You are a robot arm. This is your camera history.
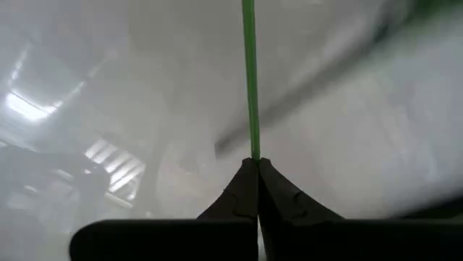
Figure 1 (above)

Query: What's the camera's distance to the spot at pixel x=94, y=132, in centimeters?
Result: Roughly 14.0 cm
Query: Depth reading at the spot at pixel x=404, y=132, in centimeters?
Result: Roughly 15.8 cm
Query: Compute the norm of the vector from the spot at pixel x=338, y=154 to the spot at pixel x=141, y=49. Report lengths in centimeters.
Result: Roughly 14.3 cm
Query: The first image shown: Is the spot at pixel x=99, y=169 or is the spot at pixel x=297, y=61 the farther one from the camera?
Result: The spot at pixel x=99, y=169
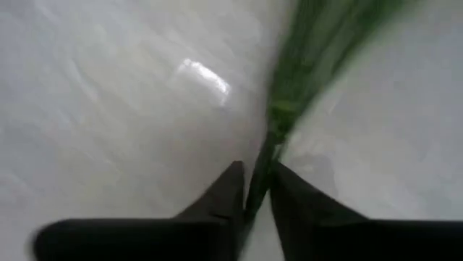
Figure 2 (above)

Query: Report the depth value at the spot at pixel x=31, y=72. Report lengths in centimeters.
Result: Roughly 10.8 cm
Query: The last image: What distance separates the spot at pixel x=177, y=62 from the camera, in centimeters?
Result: Roughly 11.5 cm
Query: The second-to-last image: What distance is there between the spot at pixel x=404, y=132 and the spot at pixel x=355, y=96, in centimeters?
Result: Roughly 5.5 cm
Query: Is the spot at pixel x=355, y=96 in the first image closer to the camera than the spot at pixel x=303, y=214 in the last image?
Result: No
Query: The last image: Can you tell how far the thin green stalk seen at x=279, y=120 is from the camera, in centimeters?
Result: Roughly 10.6 cm
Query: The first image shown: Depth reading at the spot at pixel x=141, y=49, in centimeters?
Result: Roughly 10.9 cm
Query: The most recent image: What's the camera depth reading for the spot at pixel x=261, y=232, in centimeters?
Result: Roughly 11.0 cm
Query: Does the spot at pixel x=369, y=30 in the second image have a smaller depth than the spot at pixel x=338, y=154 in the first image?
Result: Yes
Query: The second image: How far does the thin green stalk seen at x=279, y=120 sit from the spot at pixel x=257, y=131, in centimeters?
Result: Roughly 1.6 cm
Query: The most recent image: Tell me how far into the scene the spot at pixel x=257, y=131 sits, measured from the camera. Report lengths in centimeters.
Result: Roughly 11.9 cm
